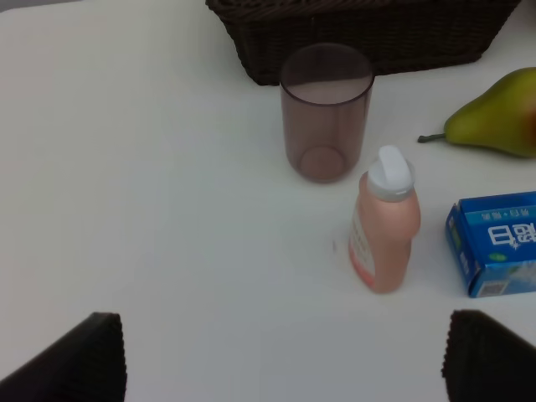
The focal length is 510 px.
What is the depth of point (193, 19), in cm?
47.2
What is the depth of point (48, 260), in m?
0.33
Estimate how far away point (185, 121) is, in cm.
39.8
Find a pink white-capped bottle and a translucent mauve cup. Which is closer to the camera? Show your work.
Pink white-capped bottle: pixel (384, 227), depth ≈ 25.5 cm
Translucent mauve cup: pixel (326, 113), depth ≈ 29.6 cm
Compare the depths: 25.5 < 29.6
Closer: pink white-capped bottle
